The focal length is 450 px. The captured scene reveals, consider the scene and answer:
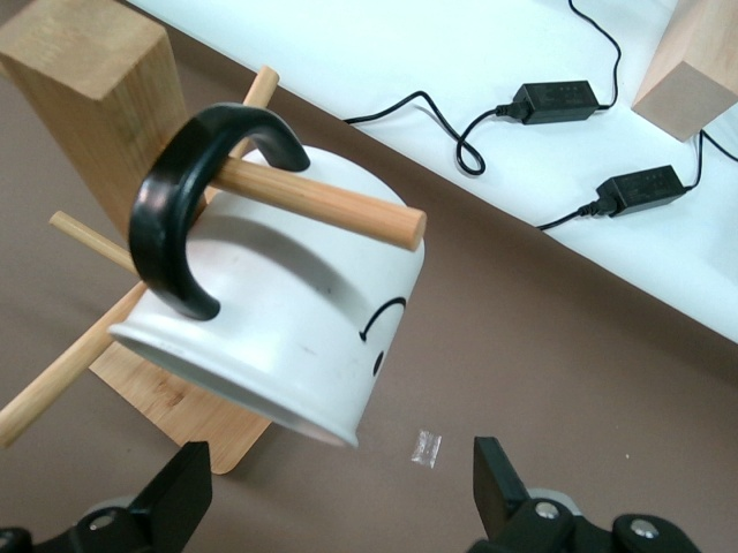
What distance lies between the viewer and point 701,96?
23.80 inches

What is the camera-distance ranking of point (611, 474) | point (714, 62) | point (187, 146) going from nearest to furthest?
point (187, 146)
point (611, 474)
point (714, 62)

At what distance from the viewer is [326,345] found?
13.3cm

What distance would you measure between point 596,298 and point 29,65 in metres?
0.538

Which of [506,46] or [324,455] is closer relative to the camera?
[324,455]

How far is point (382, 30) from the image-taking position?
1.958 feet

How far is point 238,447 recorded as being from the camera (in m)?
0.369

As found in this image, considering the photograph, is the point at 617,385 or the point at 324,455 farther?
the point at 617,385

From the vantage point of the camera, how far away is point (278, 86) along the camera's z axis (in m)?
0.522

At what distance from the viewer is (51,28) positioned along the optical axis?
97 mm

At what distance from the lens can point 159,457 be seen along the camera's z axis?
360 mm

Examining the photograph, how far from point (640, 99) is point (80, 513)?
815mm

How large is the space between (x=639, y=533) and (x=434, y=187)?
45.4cm

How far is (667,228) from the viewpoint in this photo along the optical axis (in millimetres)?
591

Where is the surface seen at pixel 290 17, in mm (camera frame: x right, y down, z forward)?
(-106, -339, 570)

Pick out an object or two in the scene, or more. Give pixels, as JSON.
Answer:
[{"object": "small clear scrap", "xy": [427, 448]}]

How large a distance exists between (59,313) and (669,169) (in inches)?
28.27

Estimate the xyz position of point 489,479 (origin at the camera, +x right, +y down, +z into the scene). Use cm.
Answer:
(3.3, 5.7, 12.7)
